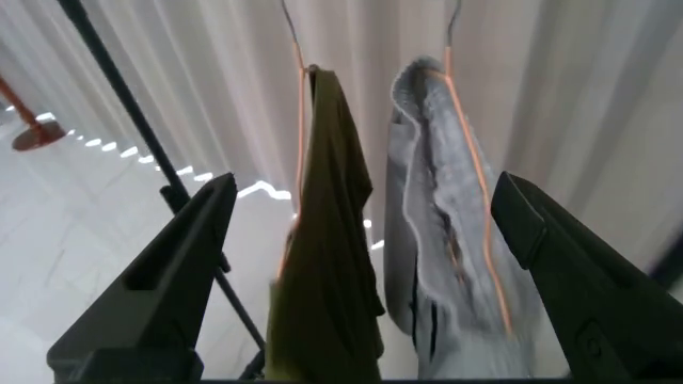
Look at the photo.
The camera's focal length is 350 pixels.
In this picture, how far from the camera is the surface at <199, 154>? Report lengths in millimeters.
About 1807 millimeters.
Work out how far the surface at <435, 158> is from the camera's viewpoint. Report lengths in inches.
Depth: 12.4 inches.
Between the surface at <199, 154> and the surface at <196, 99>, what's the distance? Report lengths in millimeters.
It comes to 382 millimeters.
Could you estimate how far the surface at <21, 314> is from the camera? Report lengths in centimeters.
Close to 141.8 centimeters.
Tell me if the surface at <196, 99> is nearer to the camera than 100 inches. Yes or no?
Yes.
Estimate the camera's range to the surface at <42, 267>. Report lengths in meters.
Somewhere near 1.605 meters.
